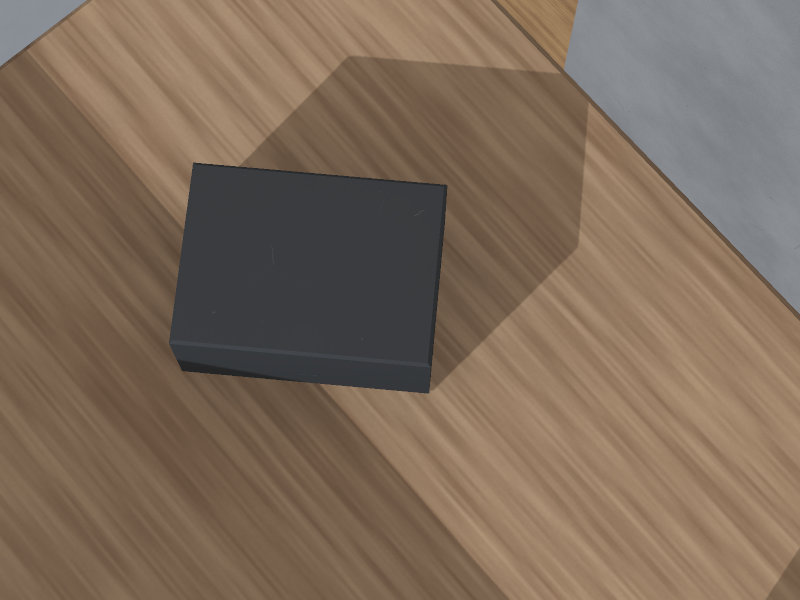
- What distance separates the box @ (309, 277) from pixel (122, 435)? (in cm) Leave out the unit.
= 6.6
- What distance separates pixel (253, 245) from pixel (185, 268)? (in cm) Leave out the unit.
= 1.8
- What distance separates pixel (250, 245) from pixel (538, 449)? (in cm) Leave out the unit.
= 9.0
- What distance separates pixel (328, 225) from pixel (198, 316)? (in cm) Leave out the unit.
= 3.9
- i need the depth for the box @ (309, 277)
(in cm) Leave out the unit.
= 44.7
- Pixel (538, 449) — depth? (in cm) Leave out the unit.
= 46.5
